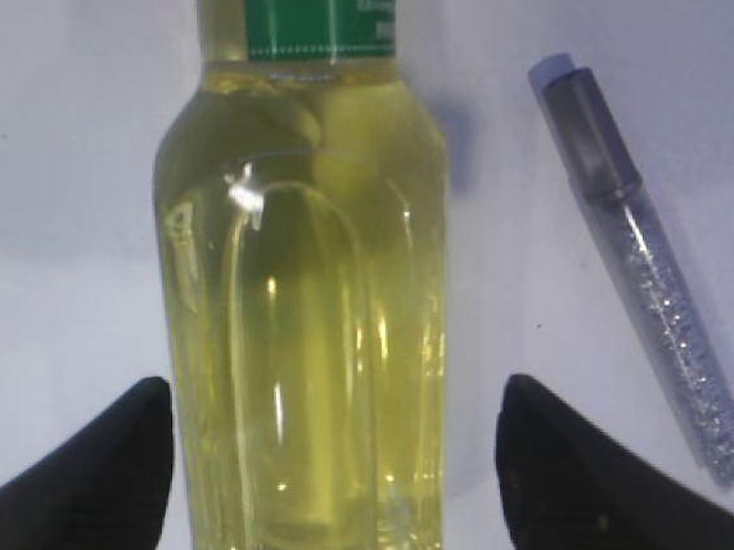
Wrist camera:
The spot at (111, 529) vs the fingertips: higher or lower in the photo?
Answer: The spot at (111, 529) is lower in the photo.
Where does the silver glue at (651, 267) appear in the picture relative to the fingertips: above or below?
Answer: The silver glue at (651, 267) appears above the fingertips in the picture.
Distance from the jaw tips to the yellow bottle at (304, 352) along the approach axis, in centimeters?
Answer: About 1.0 cm.
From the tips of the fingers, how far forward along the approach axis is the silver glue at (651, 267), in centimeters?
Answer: The silver glue at (651, 267) is 5.2 cm ahead.
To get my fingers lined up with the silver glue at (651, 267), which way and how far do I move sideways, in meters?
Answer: It comes to 0.082 m right.
